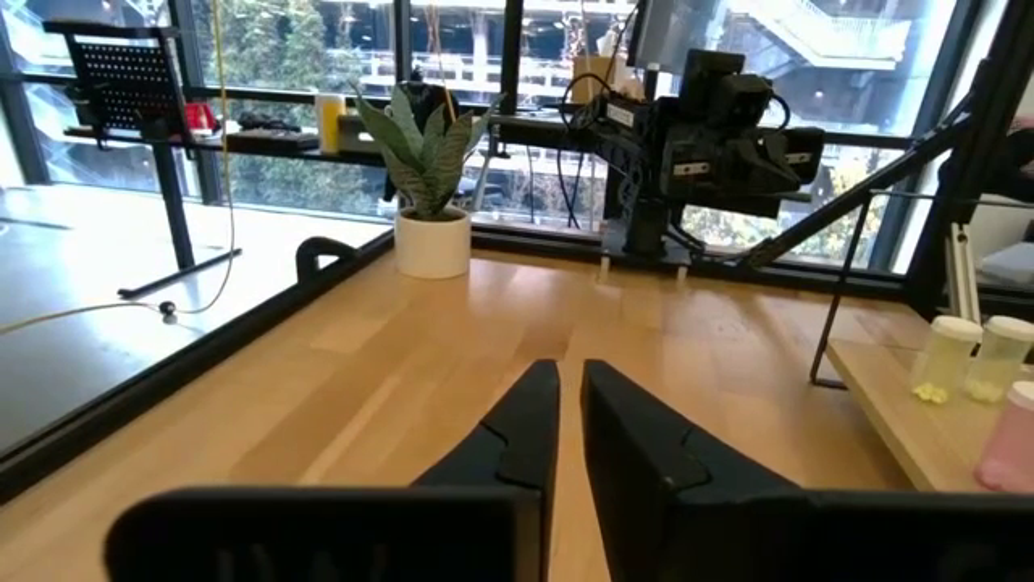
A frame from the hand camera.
In centimetres, what is the displacement from the camera's optical center to the plant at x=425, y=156? Use the axes x right, y down, z forward. Answer: (-11.6, -17.0, 63.1)
